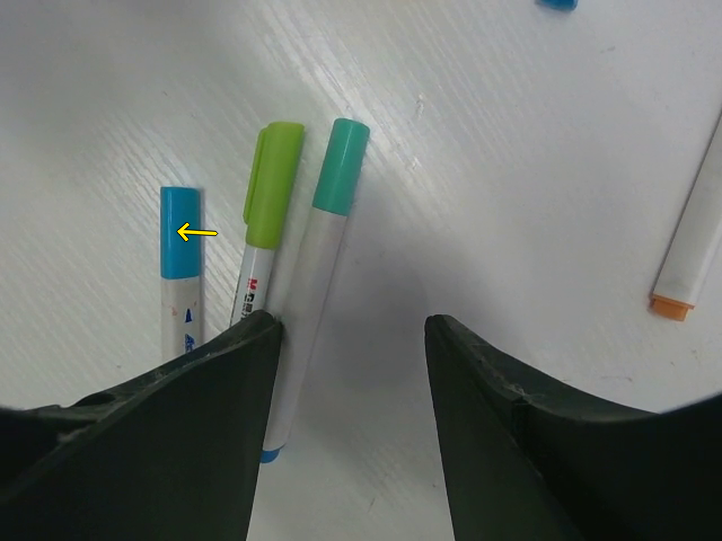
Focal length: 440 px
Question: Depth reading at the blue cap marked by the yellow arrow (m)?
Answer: 0.146

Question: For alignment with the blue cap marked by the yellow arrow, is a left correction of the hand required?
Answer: Yes

